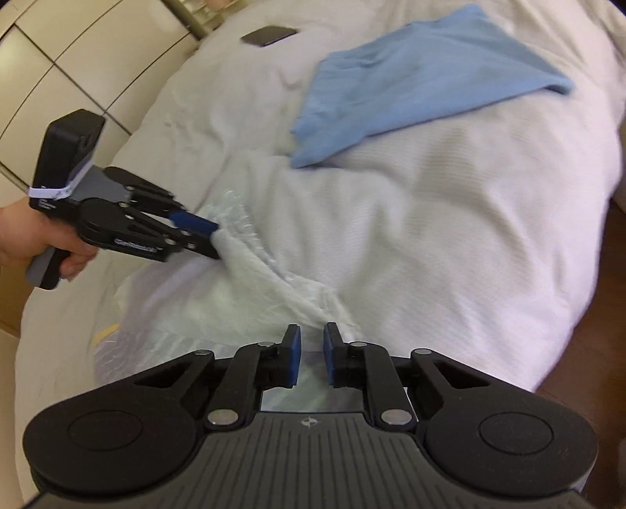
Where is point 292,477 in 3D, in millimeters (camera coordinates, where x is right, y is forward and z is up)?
(-3, 41, -36)

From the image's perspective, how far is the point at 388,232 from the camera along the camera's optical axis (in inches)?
7.67

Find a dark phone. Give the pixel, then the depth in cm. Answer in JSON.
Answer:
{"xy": [270, 35], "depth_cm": 43.9}

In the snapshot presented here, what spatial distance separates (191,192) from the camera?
0.411 meters

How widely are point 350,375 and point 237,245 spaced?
15.5cm

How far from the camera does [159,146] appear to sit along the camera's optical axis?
60.2 cm

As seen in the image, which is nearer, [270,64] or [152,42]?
[270,64]

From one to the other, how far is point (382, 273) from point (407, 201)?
6.0cm

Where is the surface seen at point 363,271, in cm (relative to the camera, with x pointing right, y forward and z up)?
(3.3, 18.9, -0.3)

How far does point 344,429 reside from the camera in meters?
0.054

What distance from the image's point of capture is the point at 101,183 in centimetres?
20.8

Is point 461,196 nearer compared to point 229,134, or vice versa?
point 461,196

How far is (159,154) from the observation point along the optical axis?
22.15 inches

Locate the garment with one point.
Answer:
[219,297]

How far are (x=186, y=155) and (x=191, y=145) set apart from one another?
0.081 ft

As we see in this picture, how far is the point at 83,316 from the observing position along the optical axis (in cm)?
42.9

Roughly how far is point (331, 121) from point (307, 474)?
1.007 ft

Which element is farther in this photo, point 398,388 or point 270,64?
point 270,64

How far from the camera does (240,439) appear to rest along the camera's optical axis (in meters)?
0.050
